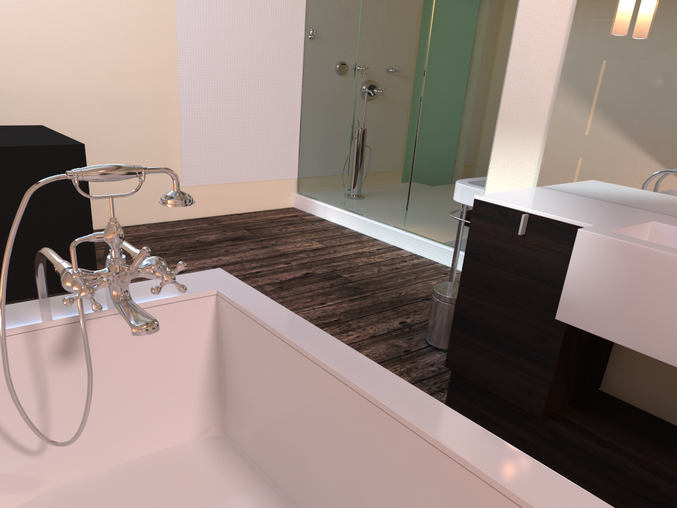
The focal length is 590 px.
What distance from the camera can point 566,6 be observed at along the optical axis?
1.94m

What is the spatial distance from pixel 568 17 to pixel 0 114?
3.28m

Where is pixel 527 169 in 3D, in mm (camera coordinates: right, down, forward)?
(695, -396, 2151)

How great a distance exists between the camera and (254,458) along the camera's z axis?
1.45 m

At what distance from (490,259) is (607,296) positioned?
1.43ft

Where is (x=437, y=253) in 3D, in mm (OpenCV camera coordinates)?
(668, -165, 3961)

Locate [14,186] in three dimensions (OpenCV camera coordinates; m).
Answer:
(-1.53, -0.43, 2.76)

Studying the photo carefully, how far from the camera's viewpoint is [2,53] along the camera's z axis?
3.50 meters

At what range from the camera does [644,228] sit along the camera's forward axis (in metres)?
1.68

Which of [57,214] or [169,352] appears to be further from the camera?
[57,214]

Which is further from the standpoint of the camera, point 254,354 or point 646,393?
point 646,393

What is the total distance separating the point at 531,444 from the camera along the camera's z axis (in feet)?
6.45

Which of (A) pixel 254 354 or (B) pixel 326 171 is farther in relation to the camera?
(B) pixel 326 171

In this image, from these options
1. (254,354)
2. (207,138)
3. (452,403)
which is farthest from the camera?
(207,138)

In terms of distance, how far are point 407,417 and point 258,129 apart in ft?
13.3

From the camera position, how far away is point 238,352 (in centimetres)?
148

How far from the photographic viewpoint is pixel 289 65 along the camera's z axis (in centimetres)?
472

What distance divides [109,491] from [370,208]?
3.36 metres

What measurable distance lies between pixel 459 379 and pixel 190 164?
10.0 ft

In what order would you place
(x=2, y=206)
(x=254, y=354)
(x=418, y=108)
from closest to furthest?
(x=254, y=354) < (x=2, y=206) < (x=418, y=108)

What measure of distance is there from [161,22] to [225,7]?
51 centimetres

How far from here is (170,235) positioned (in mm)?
4163

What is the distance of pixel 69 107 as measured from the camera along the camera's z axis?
381 centimetres
